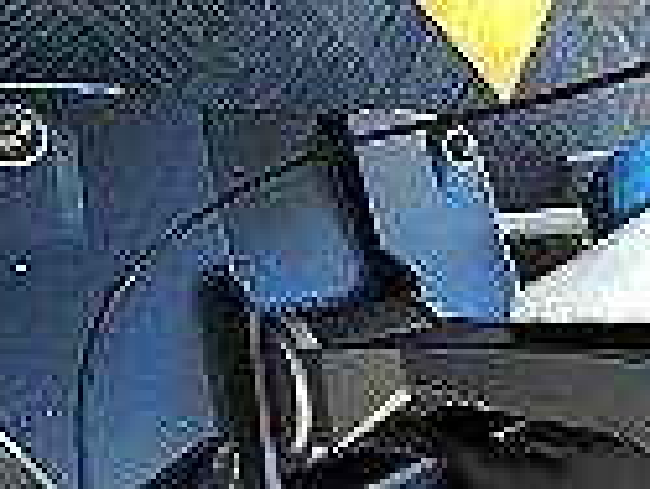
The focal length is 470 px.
the spot at [429, 137] camera distance: 622mm
the spot at [127, 257] distance from viewpoint: 401mm
Euclidean the spot at [351, 44]–the spot at [319, 39]: 76mm
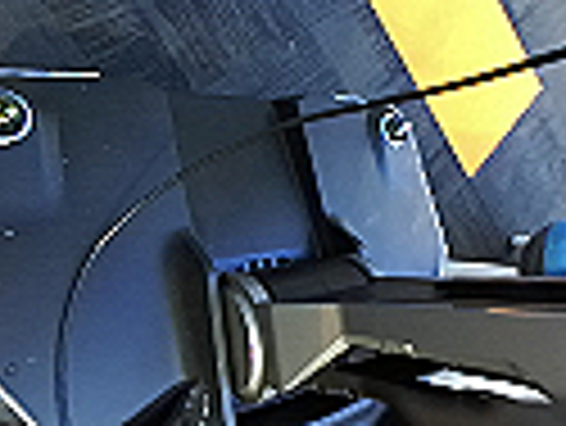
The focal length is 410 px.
the spot at [405, 169] camera distance: 654mm
the spot at [237, 165] distance from viewpoint: 542mm
Euclidean the spot at [319, 20]–the spot at [441, 174]: 568mm
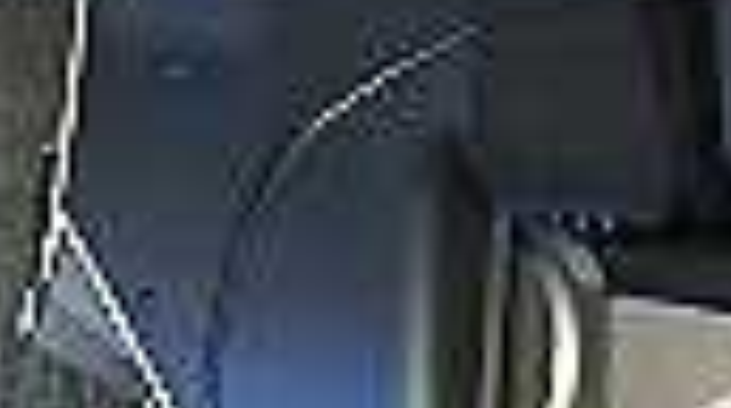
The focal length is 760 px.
the spot at [463, 310] camera distance: 419mm
the spot at [522, 318] distance from viewpoint: 401mm
Euclidean the spot at [123, 242]–the spot at [276, 114]: 106mm
